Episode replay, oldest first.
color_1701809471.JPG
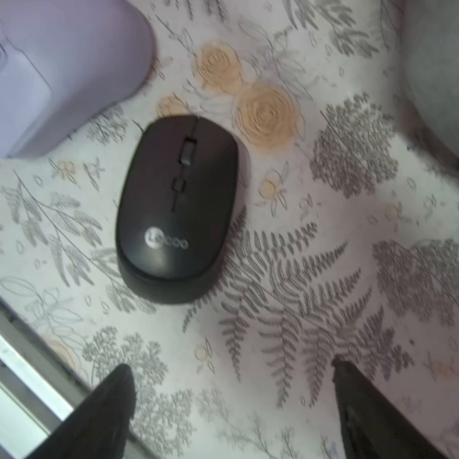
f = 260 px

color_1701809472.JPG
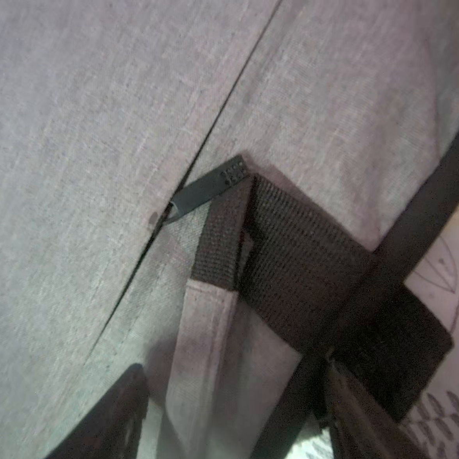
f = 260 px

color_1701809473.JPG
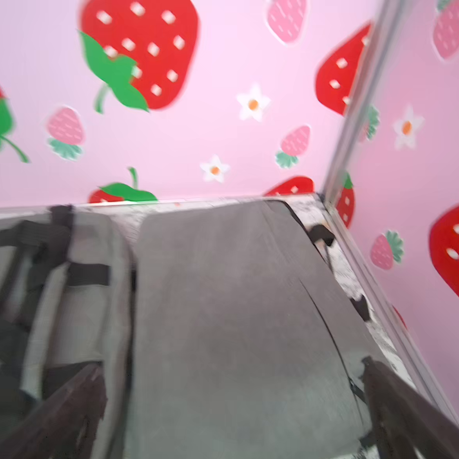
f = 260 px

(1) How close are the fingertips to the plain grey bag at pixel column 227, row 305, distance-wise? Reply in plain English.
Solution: Distance from the fingertips to the plain grey bag at pixel column 227, row 305: 256 millimeters.
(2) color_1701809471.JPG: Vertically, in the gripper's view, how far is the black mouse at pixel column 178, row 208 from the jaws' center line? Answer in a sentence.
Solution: Relative to where the jaws point in the wrist view, the black mouse at pixel column 178, row 208 is 39 millimeters up.
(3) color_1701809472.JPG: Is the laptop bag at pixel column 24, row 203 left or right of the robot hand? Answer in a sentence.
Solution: To bring the tool in line with the laptop bag at pixel column 24, row 203, nudge it left.
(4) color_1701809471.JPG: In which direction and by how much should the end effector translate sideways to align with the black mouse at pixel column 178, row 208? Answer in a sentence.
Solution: To be in line with the black mouse at pixel column 178, row 208, the fingertips should slide 28 millimeters to the left.
